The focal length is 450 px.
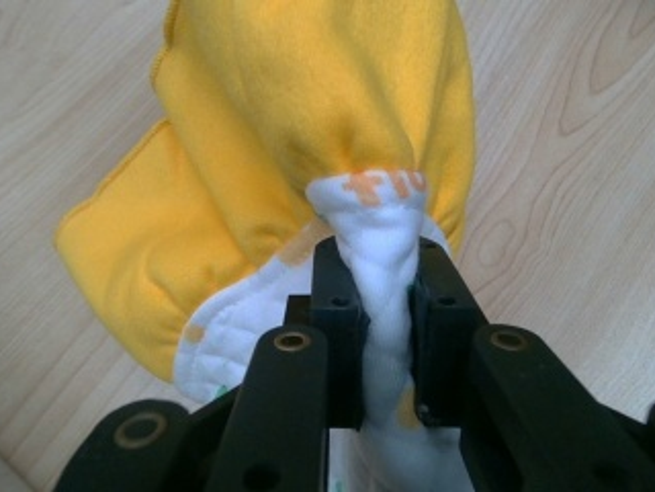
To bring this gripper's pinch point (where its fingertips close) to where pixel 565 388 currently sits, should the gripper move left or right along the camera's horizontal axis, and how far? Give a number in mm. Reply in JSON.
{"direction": "right", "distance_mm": 22}

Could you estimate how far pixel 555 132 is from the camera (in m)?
0.21

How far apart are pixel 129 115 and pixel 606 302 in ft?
0.80

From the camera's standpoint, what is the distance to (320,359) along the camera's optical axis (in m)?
0.07

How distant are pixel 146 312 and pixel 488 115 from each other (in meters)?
0.18

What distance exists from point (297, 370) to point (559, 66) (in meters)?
0.23

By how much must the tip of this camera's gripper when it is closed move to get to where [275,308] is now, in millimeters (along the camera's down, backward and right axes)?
(9, -1, -24)

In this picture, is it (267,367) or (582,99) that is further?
(582,99)

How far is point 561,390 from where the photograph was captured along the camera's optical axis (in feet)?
0.20

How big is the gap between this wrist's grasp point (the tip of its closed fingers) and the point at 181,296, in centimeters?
6.1

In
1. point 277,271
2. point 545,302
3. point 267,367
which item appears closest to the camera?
point 267,367

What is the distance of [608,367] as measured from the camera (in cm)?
19.2

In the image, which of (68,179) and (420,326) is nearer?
(420,326)

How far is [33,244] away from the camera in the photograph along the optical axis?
0.21 meters

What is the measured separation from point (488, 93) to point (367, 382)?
185 mm

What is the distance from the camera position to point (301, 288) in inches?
4.22

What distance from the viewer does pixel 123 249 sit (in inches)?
6.37

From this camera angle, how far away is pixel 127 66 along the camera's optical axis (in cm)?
22.7

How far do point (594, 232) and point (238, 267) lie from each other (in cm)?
16.7

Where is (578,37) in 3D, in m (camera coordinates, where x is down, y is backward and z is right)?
(-0.106, -0.225, 0.128)

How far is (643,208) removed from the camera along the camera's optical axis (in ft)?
0.68

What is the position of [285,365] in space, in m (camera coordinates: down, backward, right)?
(0.018, -0.066, -0.006)

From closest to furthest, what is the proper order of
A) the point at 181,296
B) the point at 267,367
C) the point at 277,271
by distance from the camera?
the point at 267,367 → the point at 277,271 → the point at 181,296

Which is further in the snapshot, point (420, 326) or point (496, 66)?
point (496, 66)

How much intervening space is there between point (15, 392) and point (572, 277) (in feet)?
0.84

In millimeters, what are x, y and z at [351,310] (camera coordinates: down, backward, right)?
(11, -77, 4)

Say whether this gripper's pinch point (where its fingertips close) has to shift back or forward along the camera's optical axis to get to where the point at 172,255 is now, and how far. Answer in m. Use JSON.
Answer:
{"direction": "forward", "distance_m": 0.028}
